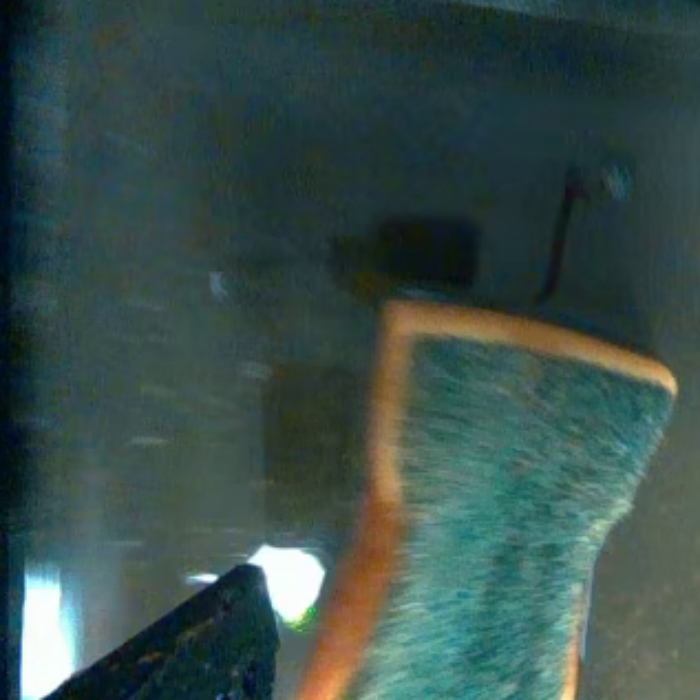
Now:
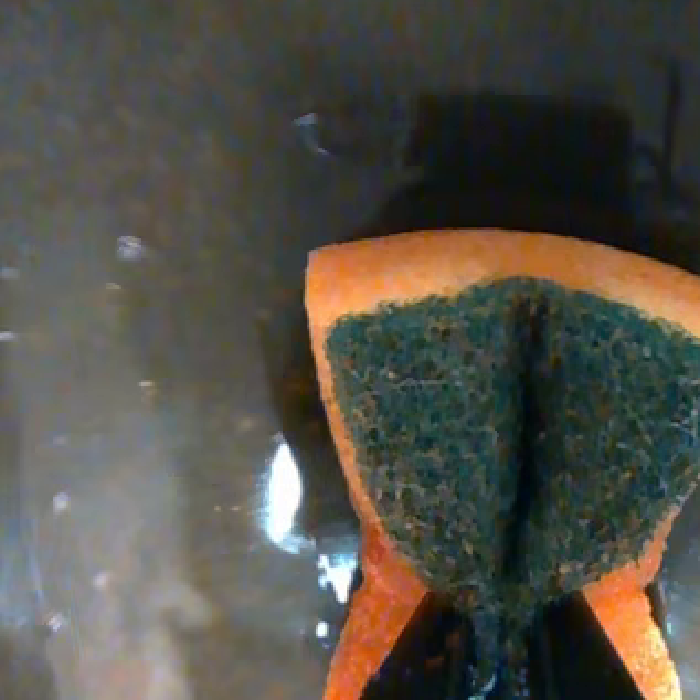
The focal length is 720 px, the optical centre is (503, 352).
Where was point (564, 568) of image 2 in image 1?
moved
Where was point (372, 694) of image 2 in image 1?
on the gripper
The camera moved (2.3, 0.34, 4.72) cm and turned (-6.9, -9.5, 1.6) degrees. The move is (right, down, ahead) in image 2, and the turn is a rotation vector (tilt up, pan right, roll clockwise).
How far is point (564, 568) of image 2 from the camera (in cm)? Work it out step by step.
In image 1: it moved, so can't triangulate
Estimated depth: about 8.2 cm
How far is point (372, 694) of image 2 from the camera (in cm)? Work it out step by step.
In image 1: it moves with the camera, so can't triangulate
Estimated depth: about 6.2 cm
